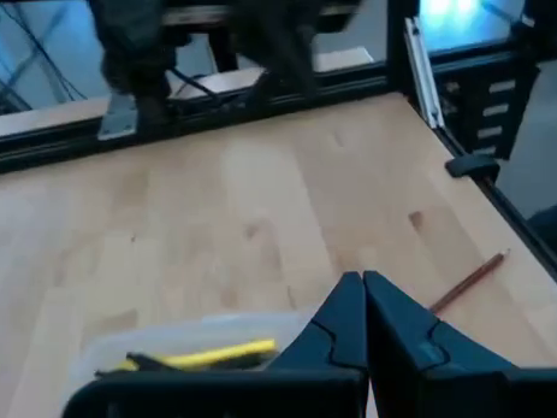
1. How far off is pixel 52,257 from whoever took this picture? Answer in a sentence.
Looking through the camera, pixel 52,257 is about 19 inches away.
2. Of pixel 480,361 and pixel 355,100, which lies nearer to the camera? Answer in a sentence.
Of pixel 480,361 and pixel 355,100, nearest the camera position is pixel 480,361.
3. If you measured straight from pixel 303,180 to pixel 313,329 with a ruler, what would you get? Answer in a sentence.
Taking depth into account, pixel 303,180 and pixel 313,329 are 17 inches apart.
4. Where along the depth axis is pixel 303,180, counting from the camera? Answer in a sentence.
Measured from the camera, pixel 303,180 is 20 inches away.
